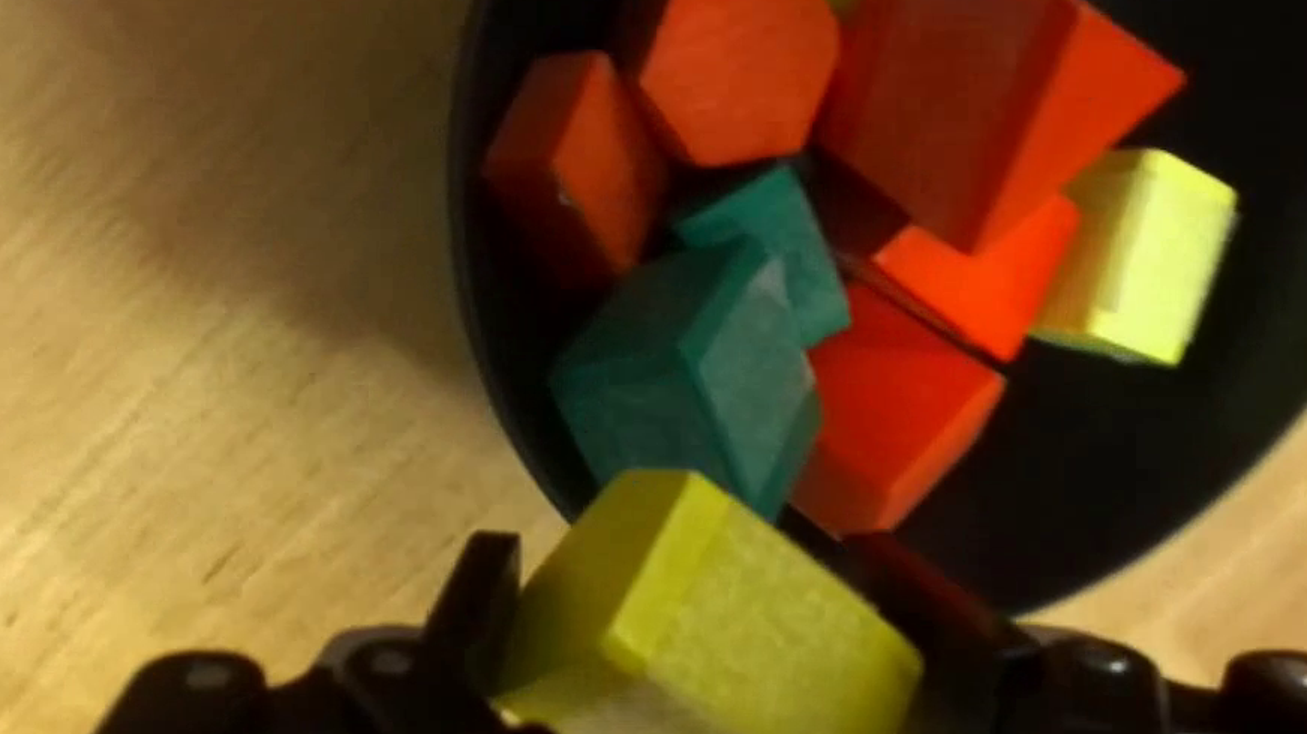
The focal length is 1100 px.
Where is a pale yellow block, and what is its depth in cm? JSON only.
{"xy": [1141, 261], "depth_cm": 20.0}
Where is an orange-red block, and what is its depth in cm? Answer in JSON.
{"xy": [736, 60], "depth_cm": 19.2}
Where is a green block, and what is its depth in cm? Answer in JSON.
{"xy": [676, 366], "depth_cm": 17.0}
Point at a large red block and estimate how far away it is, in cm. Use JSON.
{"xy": [931, 96], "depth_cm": 18.1}
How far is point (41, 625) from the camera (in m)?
0.248
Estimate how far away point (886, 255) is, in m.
0.199
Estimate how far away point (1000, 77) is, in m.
0.171
